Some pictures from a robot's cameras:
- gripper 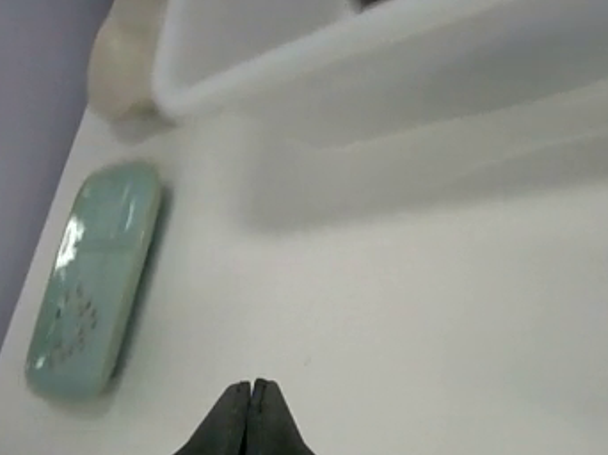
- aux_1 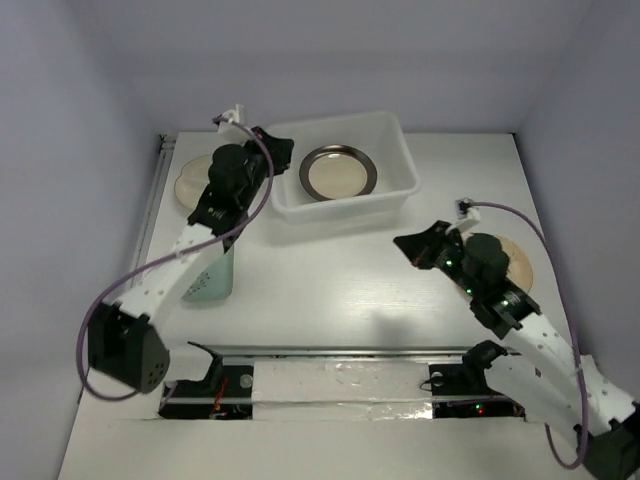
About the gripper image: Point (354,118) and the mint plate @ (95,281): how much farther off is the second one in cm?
17.9
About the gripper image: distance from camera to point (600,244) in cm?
33.7
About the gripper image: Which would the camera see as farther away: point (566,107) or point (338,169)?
point (338,169)
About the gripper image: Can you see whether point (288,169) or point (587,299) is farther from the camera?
point (288,169)
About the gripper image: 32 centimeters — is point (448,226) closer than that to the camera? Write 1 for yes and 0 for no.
0
